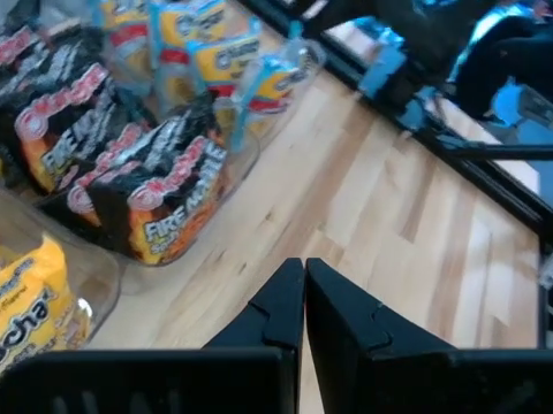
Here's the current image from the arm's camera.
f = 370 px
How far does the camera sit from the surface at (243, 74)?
389 millimeters.
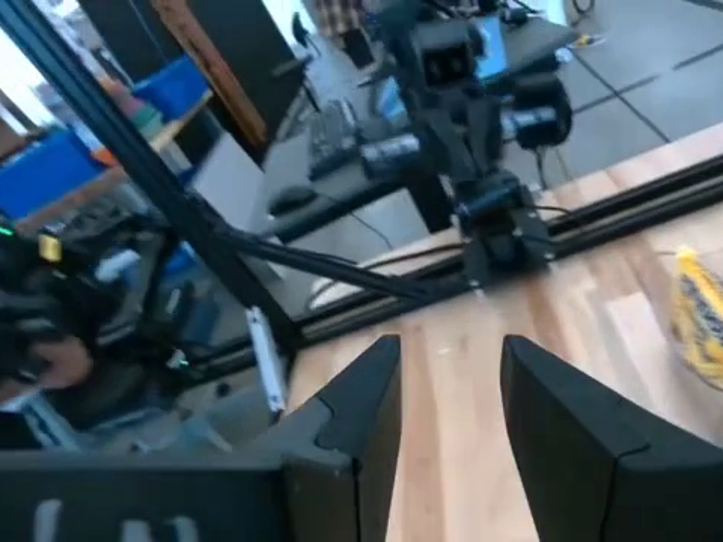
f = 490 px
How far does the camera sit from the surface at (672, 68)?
2407 millimeters.
